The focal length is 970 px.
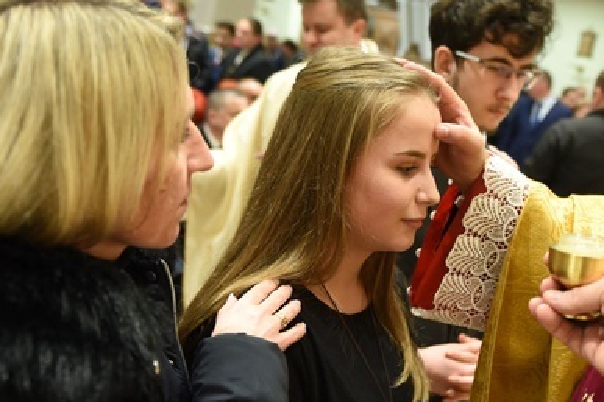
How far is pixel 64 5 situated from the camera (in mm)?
1155

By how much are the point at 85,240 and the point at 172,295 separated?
37cm

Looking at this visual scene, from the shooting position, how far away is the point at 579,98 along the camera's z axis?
12371 millimetres

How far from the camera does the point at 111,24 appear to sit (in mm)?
1153

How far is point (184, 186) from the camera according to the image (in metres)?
1.31

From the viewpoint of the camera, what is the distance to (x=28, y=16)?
3.70 feet

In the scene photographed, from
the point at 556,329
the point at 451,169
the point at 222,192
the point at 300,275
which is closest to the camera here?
the point at 556,329

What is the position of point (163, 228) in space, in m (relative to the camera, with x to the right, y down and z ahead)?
(-0.18, 0.04, 1.28)

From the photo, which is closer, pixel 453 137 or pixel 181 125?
pixel 181 125

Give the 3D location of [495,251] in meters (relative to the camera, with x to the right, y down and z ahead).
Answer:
(0.40, 0.10, 1.97)

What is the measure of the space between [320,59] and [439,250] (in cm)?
48

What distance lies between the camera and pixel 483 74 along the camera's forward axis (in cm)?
290

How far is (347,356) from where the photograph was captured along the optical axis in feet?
5.44

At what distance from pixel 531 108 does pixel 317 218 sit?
8.31 m

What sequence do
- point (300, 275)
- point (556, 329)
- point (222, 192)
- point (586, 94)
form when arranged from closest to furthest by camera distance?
point (556, 329)
point (300, 275)
point (222, 192)
point (586, 94)

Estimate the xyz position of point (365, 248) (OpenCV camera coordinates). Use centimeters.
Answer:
(12, 9, 175)

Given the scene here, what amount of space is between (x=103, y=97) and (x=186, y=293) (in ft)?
8.71

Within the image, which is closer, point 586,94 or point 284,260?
point 284,260

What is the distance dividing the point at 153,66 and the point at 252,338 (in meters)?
0.41

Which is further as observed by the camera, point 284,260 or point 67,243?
point 284,260

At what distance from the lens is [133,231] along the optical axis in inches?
49.4

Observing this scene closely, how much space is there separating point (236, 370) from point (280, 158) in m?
0.57

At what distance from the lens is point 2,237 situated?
1.10m
